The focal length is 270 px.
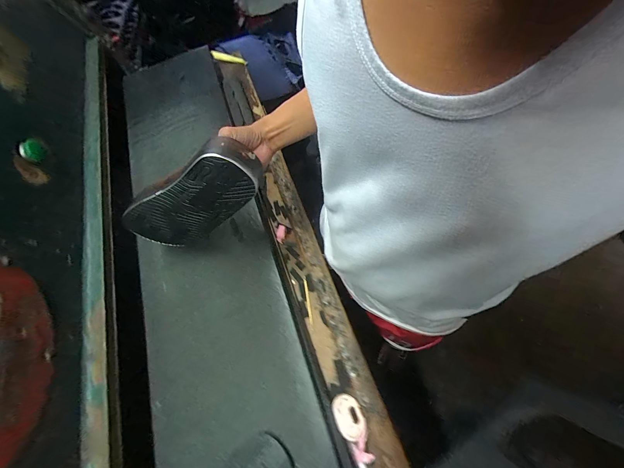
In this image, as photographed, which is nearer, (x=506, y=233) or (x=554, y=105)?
(x=554, y=105)

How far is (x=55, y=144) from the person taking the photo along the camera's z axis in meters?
0.485

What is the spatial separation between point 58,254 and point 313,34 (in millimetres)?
445

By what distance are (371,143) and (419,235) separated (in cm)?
9.4

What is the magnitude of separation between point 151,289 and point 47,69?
463 millimetres

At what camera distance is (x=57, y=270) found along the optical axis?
38.3cm

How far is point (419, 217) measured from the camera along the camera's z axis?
9.37 inches

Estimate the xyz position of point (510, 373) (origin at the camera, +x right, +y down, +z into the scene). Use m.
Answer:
(0.281, 0.196, 0.387)

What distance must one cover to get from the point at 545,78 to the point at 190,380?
0.543 metres

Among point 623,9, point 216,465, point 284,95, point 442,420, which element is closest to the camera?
point 623,9

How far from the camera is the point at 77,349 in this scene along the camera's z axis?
14.69 inches

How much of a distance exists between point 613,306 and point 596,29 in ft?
1.179

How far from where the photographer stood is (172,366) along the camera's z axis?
45.6cm

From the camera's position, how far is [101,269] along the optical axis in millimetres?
439

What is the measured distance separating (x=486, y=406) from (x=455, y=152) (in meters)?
0.392

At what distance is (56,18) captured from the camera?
0.575 meters

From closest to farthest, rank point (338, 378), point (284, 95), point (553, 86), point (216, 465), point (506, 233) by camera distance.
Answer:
point (553, 86)
point (506, 233)
point (216, 465)
point (338, 378)
point (284, 95)

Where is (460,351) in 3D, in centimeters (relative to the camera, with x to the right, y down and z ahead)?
(65.5, 51.4, 120.3)

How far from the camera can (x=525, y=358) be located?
0.382 metres

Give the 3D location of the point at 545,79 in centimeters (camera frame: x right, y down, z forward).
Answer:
(11.1, -7.4, 13.0)

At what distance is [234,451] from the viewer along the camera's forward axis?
0.394 meters

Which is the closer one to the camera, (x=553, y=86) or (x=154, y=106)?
(x=553, y=86)

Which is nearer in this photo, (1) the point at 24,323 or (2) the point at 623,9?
(2) the point at 623,9
